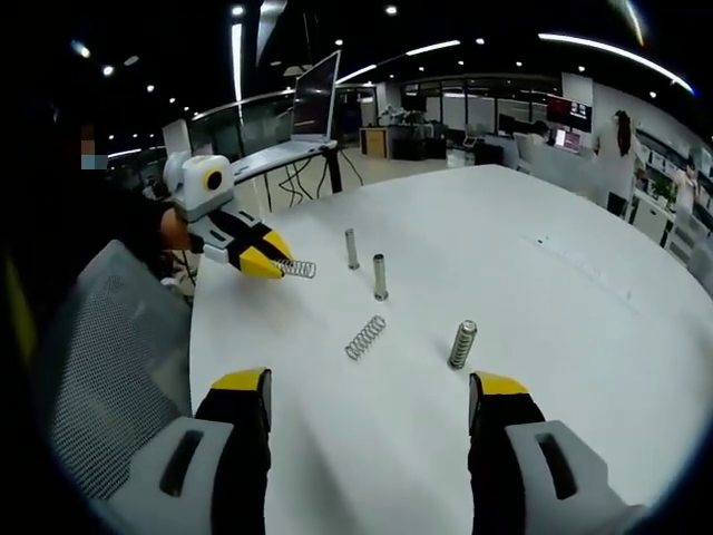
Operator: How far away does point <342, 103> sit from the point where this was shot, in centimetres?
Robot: ~487.8 cm
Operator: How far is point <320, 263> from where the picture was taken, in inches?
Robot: ~14.2 in
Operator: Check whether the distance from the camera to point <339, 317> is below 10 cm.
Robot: No
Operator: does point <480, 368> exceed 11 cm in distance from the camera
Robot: Yes
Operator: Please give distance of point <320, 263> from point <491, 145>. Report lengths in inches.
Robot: ~179.2 in
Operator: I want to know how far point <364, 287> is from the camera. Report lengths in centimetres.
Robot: ~30.7 cm
